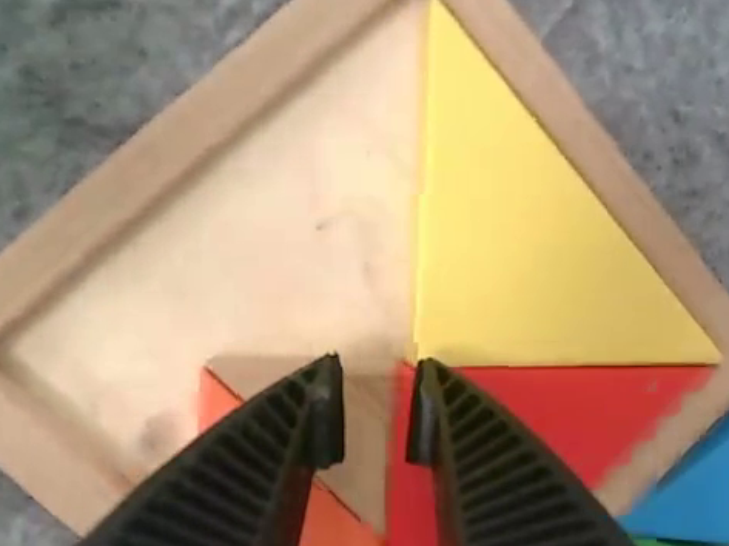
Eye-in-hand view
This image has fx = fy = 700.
Prompt: What's the distance between the point at <43, 62> and the point at <427, 435>? Give it in centimeters. Reply in plain English.
Response: The distance is about 10 cm.

Prompt: What's the distance between the point at <114, 65> and the point at <204, 468>? Give it in centimeters. Reply in plain English.
Response: The distance is about 8 cm.

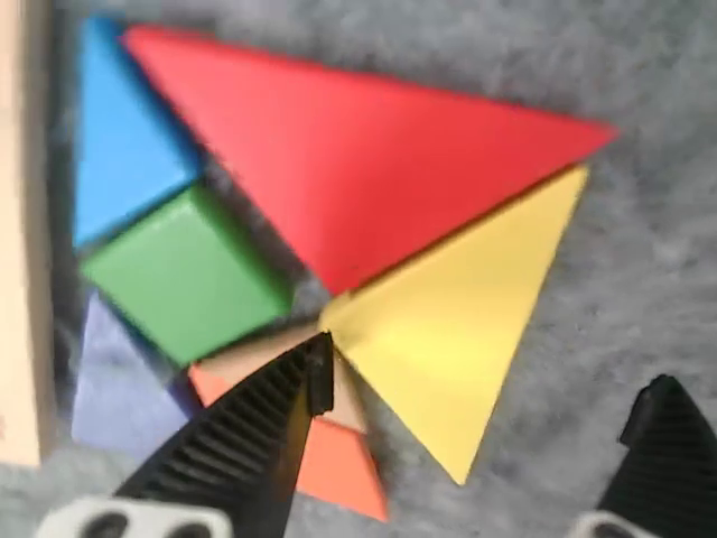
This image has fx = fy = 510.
Prompt: What's the distance between the point at <142, 160> and the point at <308, 98>? Give it in centimeters. Reply in plain English.
Response: The distance is about 4 cm.

Prompt: What's the distance between the point at <553, 400> and the point at <286, 177>? Give it in centimeters. Reply in plain English.
Response: The distance is about 10 cm.

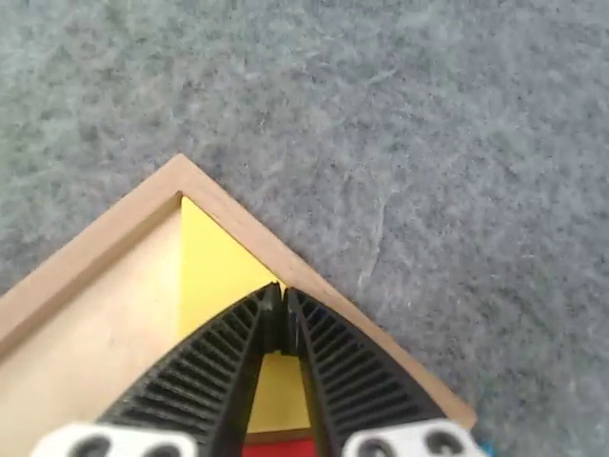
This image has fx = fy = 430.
Prompt: What's the distance between the point at <47, 386> and the point at <49, 268>? Give it in centimeters. Reply in plain English.
Response: The distance is about 3 cm.

Prompt: What's the distance between the point at <333, 278> and the point at <322, 363>? Give it in centimeters. Reply in plain English.
Response: The distance is about 5 cm.

